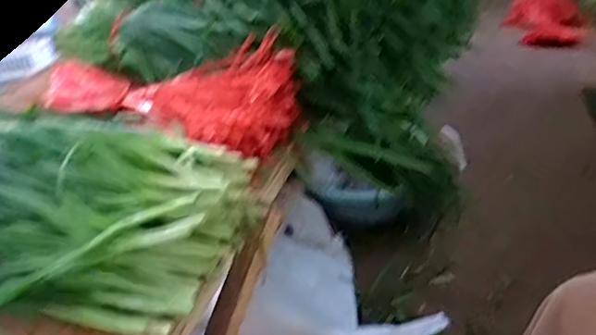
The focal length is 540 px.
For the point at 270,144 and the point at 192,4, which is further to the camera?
the point at 192,4

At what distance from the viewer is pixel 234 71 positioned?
57.2 centimetres

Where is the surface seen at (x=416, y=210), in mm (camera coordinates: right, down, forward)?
(225, 81, 1014)

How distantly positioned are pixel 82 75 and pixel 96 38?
75 millimetres

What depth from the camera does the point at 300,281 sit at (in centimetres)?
81.5

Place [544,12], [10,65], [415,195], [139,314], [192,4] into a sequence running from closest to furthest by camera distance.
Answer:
[139,314]
[192,4]
[415,195]
[10,65]
[544,12]

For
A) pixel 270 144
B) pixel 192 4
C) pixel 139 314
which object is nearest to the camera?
pixel 139 314

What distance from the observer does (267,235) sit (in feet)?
1.64

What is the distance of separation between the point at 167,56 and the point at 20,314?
354 mm

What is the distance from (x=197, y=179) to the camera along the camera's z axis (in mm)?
388

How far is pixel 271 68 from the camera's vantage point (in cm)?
55.8

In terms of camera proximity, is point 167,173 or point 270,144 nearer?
point 167,173

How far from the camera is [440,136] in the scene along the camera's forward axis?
1.01m

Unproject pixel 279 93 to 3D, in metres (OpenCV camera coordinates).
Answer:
(-0.019, -0.076, 0.551)

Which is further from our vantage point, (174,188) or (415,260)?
(415,260)

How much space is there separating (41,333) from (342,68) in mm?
371

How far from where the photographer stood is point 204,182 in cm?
38.6

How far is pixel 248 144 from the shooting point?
51.7 cm

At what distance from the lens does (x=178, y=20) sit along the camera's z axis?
2.115ft

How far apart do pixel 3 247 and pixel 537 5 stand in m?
1.35

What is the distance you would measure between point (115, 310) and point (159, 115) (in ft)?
0.76

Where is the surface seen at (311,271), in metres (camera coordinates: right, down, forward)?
(0.021, 0.166, 0.856)

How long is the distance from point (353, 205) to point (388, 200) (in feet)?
0.22
